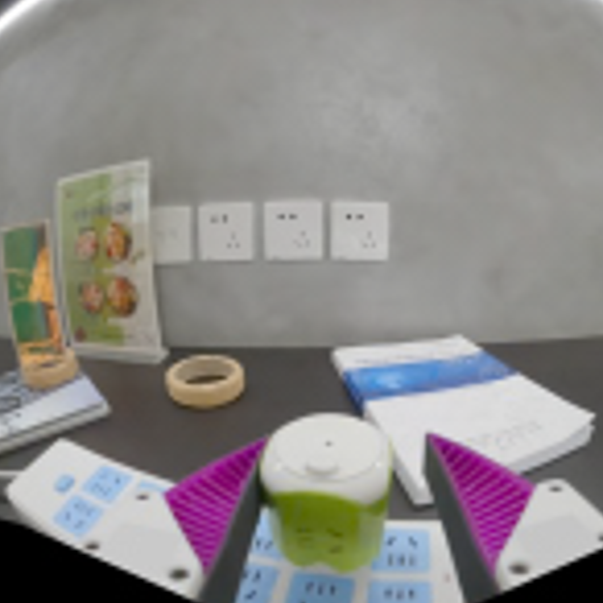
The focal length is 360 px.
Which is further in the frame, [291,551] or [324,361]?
[324,361]

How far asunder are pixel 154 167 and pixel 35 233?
22.9 centimetres

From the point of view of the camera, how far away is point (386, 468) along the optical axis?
14.4cm

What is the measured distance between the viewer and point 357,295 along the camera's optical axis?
56.3 centimetres

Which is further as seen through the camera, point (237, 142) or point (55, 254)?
point (55, 254)

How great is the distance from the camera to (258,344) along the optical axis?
59.1cm

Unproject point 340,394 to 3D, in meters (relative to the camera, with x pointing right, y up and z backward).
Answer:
(0.047, -0.114, -0.434)

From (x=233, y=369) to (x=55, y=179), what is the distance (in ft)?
1.665

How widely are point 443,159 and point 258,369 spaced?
0.430 meters

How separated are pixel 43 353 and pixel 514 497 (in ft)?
1.807

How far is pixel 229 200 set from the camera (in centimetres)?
53.8

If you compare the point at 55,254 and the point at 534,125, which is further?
the point at 55,254

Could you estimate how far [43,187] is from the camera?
1.777 ft

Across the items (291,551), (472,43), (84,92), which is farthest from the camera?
(84,92)

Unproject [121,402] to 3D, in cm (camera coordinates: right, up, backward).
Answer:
(-23.3, -12.7, -40.8)

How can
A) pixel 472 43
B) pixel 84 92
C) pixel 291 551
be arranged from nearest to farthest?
pixel 291 551, pixel 472 43, pixel 84 92

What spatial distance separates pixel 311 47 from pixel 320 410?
0.538 meters

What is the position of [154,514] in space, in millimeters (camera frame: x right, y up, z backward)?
(-46, -64, -89)

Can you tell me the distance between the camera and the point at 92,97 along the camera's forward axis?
1.646 feet

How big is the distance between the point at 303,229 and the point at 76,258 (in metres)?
0.391

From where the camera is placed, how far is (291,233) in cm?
54.2

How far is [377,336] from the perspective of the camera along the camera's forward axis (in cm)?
57.7

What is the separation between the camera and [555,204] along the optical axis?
0.508 m
